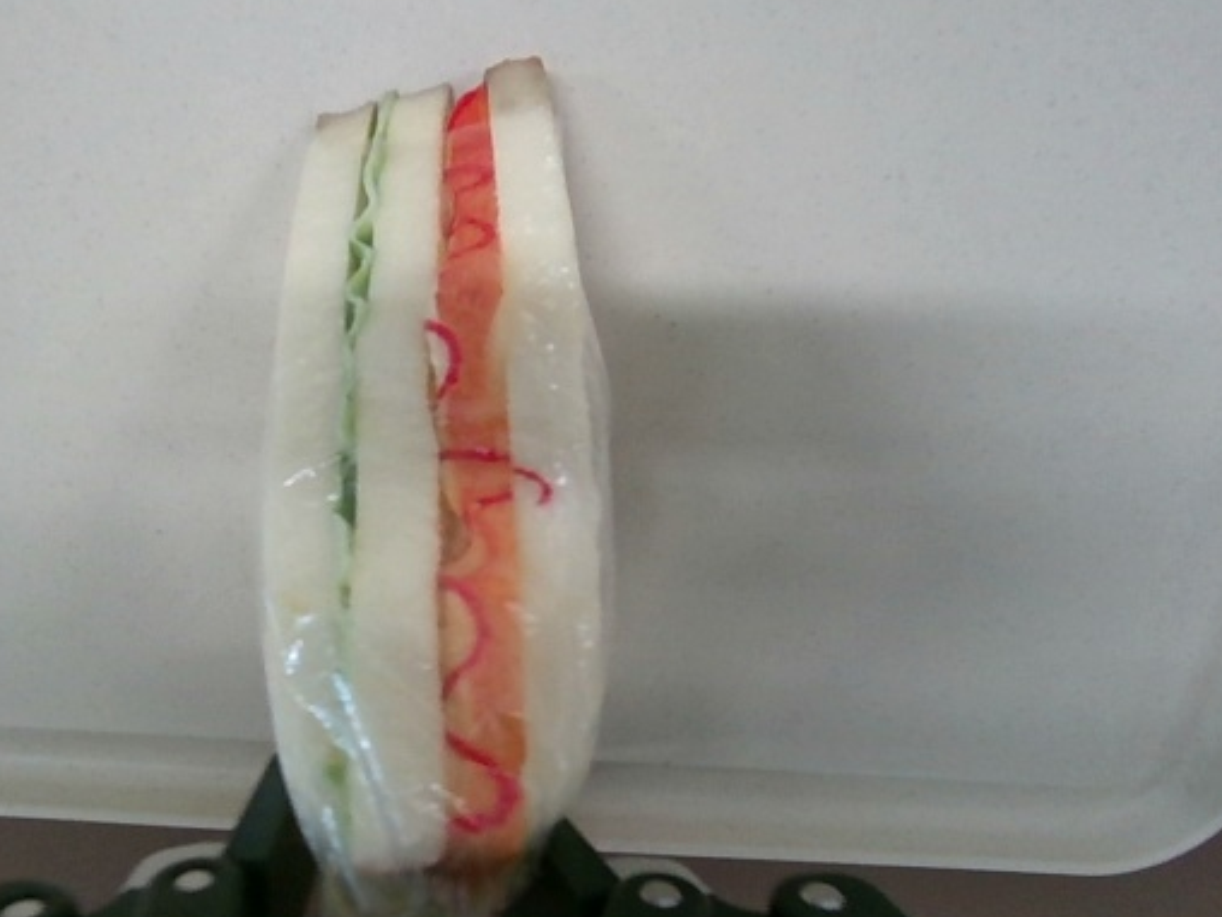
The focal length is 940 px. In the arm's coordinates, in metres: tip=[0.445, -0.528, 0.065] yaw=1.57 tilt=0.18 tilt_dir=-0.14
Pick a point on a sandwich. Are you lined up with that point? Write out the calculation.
Sandwich: pixel (436, 480)
Where the gripper would land: (413, 802)
Error right in the picture: about 0.008 m
Error up in the picture: about 0.068 m
Picture right, in the arm's axes = (cos(yaw), sin(yaw)) = (cos(1.57), sin(1.57)) = (0.001, 1.000)
Picture up, in the arm's axes = (-sin(yaw), cos(yaw)) = (-1.000, 0.001)
Move = error right * picture right + error up * picture up = 0.008 * (0.001, 1.000) + 0.068 * (-1.000, 0.001) = (-0.068, 0.008) m
Target = tip + move = (0.445, -0.528) + (-0.068, 0.008) = (0.377, -0.520) m
Distance to move = sqrt((-0.068)^2 + 0.008^2) = 0.068 m
Lined up (within 0.02 m)? 0.068 >= 0.02, so no
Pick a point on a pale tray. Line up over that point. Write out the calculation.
Pale tray: pixel (958, 277)
Where the gripper would land: (413, 802)
Error right in the picture: about 0.108 m
Error up in the picture: about 0.084 m
Picture right, in the arm's axes = (cos(yaw), sin(yaw)) = (cos(1.57), sin(1.57)) = (0.001, 1.000)
Picture up, in the arm's axes = (-sin(yaw), cos(yaw)) = (-1.000, 0.001)
Move = error right * picture right + error up * picture up = 0.108 * (0.001, 1.000) + 0.084 * (-1.000, 0.001) = (-0.084, 0.108) m
Target = tip + move = (0.445, -0.528) + (-0.084, 0.108) = (0.361, -0.420) m
Distance to move = sqrt((-0.084)^2 + 0.108^2) = 0.137 m
Lined up before the move (within 0.02 m)? 0.137 >= 0.02, so no
